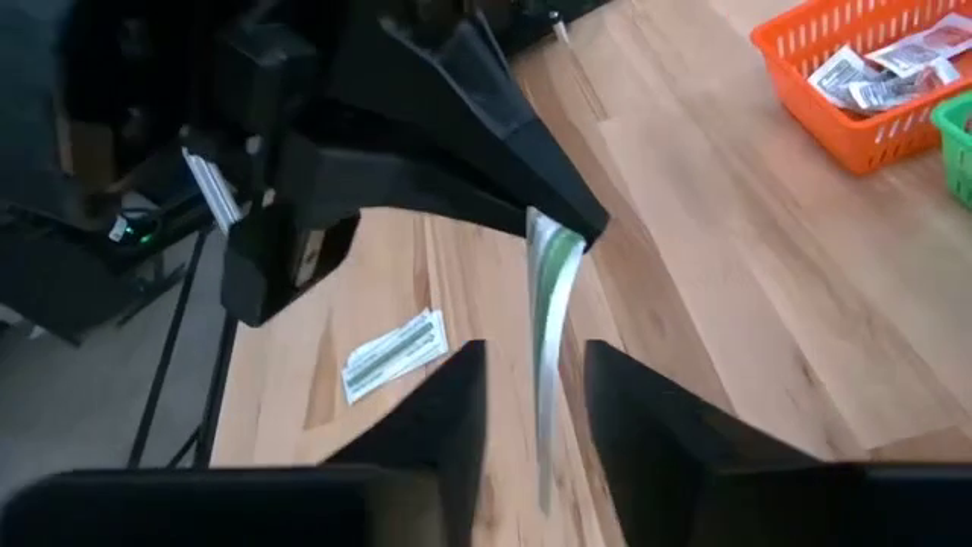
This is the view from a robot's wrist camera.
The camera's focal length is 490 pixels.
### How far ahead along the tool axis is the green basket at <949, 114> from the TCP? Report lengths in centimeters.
15.2 centimeters from the fingertips.

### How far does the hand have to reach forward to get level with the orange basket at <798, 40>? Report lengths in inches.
Estimated 10.2 inches.

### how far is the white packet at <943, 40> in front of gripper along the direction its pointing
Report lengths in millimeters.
247 millimeters along the approach axis.

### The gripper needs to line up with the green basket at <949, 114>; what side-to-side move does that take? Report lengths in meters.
Roughly 0.208 meters to the right.

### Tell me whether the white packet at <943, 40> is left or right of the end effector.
Right, I think.

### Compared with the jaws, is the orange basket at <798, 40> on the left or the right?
That's right.

